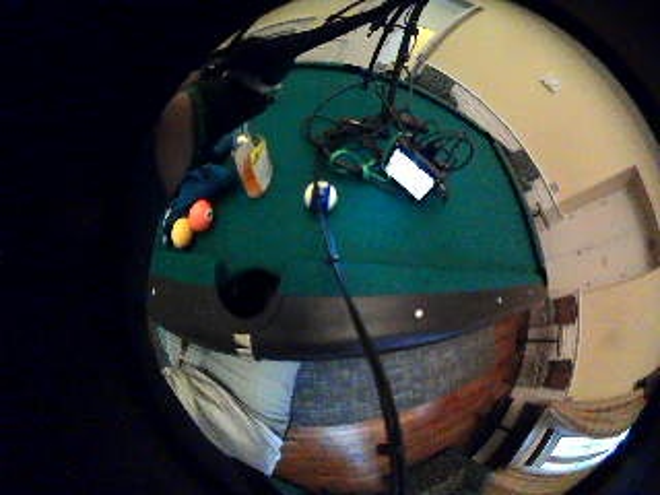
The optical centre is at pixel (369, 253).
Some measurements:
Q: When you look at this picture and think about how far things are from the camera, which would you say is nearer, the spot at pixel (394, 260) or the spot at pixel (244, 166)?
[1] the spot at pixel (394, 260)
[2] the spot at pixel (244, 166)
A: 2
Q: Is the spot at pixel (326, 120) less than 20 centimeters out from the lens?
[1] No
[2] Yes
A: 1
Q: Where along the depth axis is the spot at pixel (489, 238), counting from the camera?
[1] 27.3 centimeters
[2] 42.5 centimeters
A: 2
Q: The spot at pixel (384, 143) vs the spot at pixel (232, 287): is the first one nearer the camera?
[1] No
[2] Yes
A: 1
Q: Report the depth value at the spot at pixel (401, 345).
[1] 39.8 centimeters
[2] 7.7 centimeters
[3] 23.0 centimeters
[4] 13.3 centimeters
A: 3
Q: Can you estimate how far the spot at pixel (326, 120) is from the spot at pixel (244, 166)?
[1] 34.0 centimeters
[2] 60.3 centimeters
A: 1
